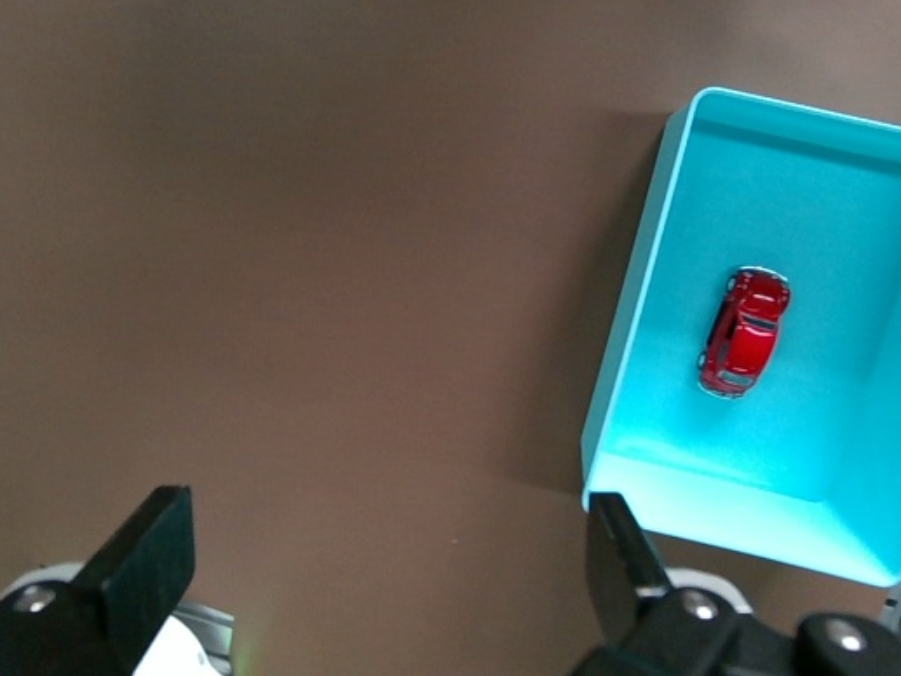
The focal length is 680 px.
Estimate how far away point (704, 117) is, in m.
0.51
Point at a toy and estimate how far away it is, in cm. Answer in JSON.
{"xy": [745, 331], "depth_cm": 50.1}
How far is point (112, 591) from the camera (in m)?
0.12
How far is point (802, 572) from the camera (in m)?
0.58
